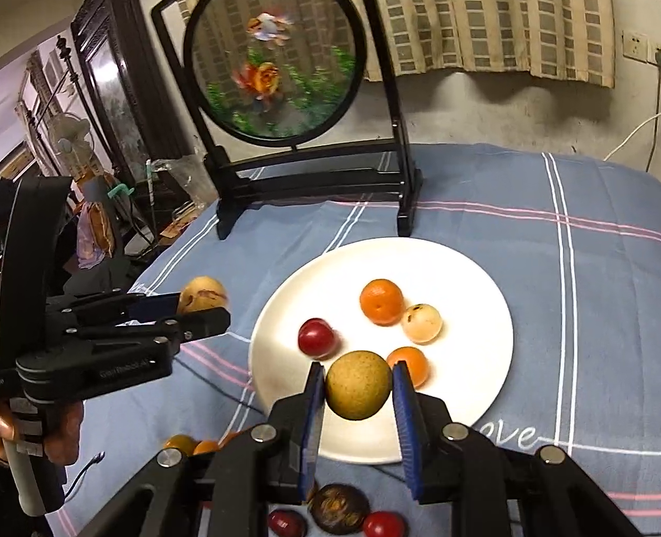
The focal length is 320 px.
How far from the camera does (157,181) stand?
4.960 feet

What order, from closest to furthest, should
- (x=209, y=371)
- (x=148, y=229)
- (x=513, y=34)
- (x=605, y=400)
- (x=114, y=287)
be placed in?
1. (x=605, y=400)
2. (x=209, y=371)
3. (x=513, y=34)
4. (x=114, y=287)
5. (x=148, y=229)

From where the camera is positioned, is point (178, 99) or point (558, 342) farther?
point (178, 99)

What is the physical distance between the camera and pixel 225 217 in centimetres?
58.3

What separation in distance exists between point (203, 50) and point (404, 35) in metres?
0.579

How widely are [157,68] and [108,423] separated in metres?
1.587

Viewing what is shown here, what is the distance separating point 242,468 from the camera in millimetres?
62

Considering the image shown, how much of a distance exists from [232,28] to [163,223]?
4.825 feet

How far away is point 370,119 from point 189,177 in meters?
0.717

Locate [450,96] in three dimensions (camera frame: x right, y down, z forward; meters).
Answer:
(0.371, -0.562, 0.882)

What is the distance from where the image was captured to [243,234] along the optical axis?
21.66 inches

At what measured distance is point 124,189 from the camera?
1538 mm

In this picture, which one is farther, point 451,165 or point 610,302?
point 451,165

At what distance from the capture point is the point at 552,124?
2.496ft

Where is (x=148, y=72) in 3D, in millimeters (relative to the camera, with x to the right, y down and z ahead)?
(-904, -959, 1173)

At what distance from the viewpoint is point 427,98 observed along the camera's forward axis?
924 millimetres

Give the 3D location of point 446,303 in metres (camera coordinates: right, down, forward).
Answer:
(0.119, 0.035, 0.318)

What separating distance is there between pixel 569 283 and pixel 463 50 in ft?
2.489

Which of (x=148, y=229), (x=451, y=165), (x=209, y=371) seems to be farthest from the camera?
(x=148, y=229)

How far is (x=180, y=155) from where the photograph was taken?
1509 millimetres

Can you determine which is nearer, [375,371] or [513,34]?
[375,371]

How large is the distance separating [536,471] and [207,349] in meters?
0.386

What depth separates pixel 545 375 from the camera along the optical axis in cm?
22.6
